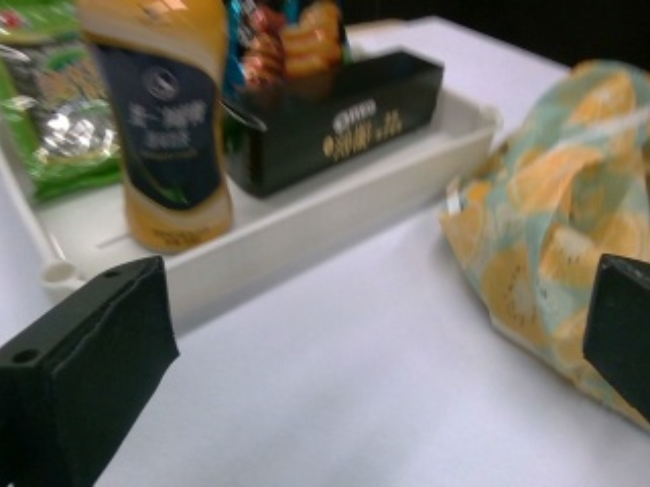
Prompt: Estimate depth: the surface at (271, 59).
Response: Maybe 12.4 inches.

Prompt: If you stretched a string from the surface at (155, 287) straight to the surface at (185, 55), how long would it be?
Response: ~5.1 inches

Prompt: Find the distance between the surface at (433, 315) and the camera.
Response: Looks like 9.3 inches.

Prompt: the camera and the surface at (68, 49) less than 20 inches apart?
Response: yes

